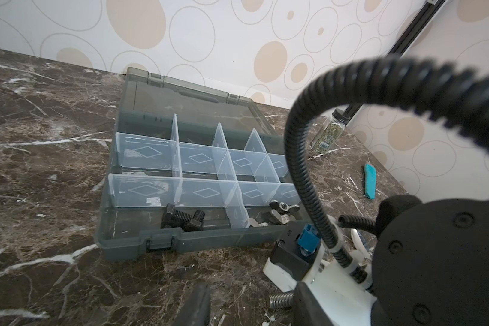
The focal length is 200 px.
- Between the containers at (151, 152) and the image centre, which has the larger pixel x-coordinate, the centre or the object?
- the centre
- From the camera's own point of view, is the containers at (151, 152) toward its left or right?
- left
